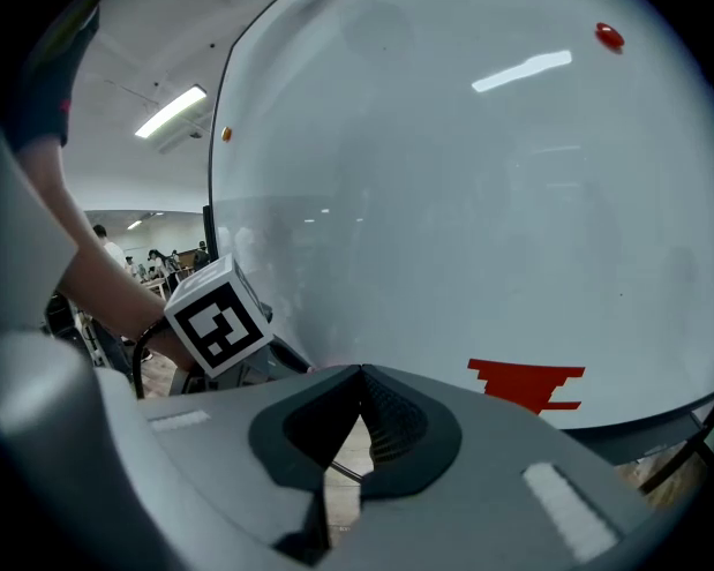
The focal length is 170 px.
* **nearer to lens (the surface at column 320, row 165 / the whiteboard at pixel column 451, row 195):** whiteboard at pixel column 451, row 195
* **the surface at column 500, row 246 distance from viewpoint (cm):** 10
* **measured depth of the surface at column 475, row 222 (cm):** 10
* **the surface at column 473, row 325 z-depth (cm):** 12
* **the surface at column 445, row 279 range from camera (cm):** 12
